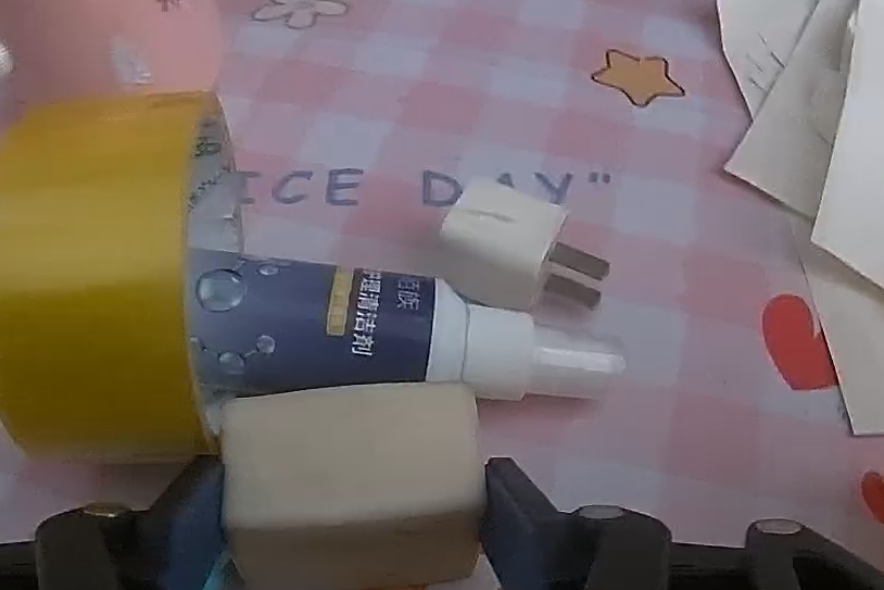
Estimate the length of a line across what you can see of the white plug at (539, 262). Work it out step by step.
Physical size ≈ 4.3 cm
Opposite edges: (442, 223), (594, 284)
Size in the image = √((594 − 442)² + (284 − 223)²) = 164 px
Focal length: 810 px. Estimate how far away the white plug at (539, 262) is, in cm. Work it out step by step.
Distance = focal length × physical size ÷ size in the image = 810 × 4.3 ÷ 164 = 21.2 cm
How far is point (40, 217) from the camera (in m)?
0.143
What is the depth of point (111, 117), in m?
0.160
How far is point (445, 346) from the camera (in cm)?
18.1
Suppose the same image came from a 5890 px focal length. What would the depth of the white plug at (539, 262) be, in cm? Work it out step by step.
Distance = focal length × physical size ÷ size in the image = 5890 × 4.3 ÷ 164 = 154.4 cm
